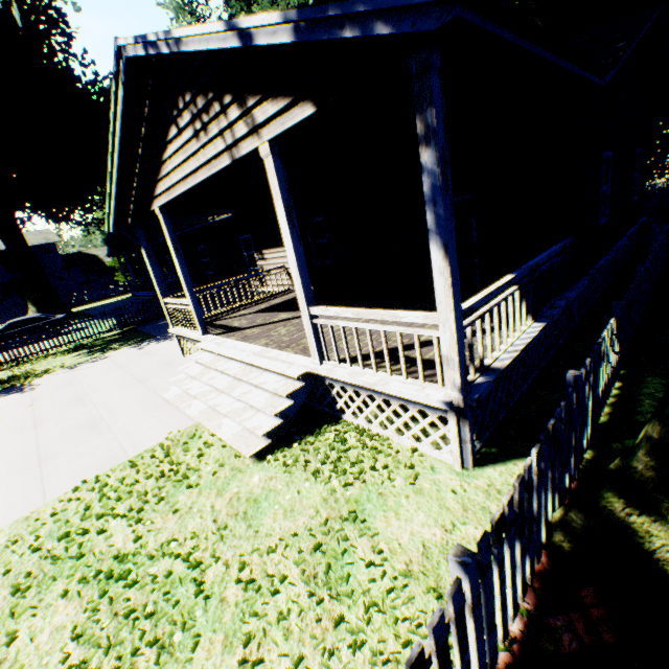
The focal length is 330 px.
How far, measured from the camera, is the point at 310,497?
4.36 meters

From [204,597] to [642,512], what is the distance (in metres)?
4.02

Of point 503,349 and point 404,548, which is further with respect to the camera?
point 503,349

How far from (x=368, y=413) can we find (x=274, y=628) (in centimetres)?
294

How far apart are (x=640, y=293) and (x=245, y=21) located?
7770mm

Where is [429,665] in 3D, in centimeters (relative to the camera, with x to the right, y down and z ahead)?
(49, 172, 174)

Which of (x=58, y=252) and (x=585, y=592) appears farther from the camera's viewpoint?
(x=58, y=252)

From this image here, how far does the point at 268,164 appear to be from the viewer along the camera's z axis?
4789 mm

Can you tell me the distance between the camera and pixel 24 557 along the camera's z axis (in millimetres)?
4367

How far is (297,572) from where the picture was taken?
3.44 meters

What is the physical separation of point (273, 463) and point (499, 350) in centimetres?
372

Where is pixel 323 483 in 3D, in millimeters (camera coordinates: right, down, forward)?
(-149, 2025, 4547)

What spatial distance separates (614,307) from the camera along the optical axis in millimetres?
5051

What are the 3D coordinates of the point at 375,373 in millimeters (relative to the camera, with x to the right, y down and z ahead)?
(598, 568, 4844)

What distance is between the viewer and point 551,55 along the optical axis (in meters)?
3.37

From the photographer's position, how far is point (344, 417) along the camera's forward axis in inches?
230

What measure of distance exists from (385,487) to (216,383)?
4.38 metres

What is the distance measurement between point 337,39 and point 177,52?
3067mm

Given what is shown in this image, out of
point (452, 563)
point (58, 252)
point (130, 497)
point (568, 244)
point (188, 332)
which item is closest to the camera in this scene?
point (452, 563)

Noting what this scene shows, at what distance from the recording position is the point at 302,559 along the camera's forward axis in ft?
11.5

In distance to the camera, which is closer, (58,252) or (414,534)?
(414,534)

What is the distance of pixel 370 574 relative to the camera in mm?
3246

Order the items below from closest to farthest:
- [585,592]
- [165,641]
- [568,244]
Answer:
[585,592] < [165,641] < [568,244]
